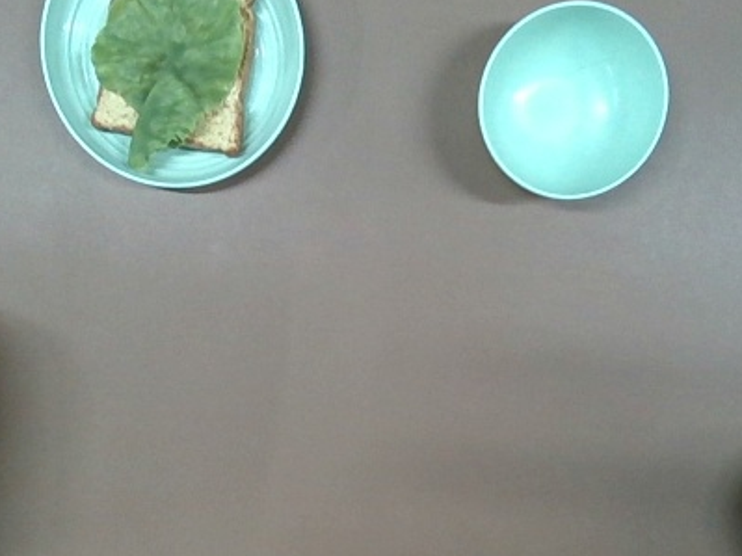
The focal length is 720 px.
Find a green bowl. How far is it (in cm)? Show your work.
Position in the image: (577, 86)
Endpoints: (573, 0), (573, 198)
Size in the image = 198 - 0 = 198 px
Physical size ~ 13.6 cm
Distance from the camera = focal length * physical size / size in the image = 720 * 13.6 / 198 = 49.5 cm
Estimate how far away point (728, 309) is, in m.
0.59
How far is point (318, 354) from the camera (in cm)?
60.6
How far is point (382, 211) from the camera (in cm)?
58.3
